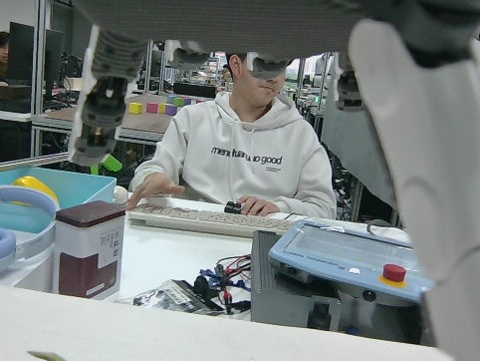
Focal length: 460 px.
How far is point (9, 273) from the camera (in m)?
0.580
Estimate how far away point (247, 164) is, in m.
1.374
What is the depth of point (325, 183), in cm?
140.5
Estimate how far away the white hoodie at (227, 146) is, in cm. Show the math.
Actual size ≈ 53.0 cm
Opposite edges: (164, 137), (329, 161)
Apparent size = √((329 − 164)² + (161 − 137)²) = 167 px
Distance = focal length × actual size ÷ apparent size = 460 × 53.0 ÷ 167 = 146.0 cm
